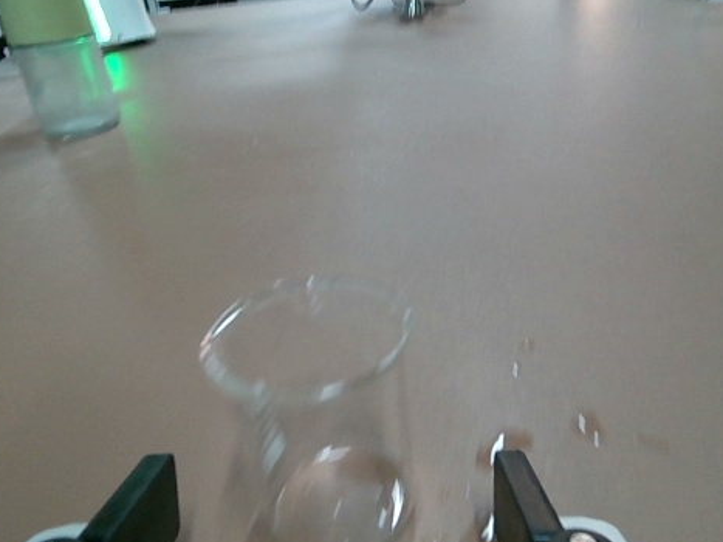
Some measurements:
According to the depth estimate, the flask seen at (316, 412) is 8.2 inches from the camera.
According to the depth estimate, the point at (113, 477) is 7.6 inches from the camera.
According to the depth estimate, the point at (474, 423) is 7.7 inches from the camera.
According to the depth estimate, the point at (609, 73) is 22.1 inches from the camera.
